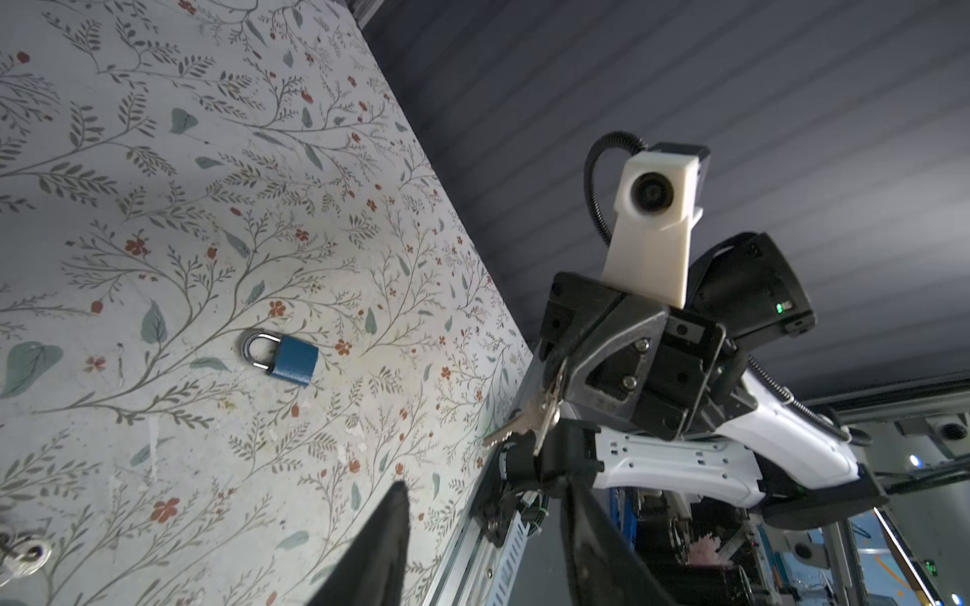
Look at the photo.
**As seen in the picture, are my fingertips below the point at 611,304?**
yep

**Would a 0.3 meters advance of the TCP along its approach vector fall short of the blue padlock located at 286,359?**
nope

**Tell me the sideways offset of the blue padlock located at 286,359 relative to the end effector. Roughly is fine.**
left: 0.18 meters

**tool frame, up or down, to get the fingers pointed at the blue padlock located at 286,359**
down

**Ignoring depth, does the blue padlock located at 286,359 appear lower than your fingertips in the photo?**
nope

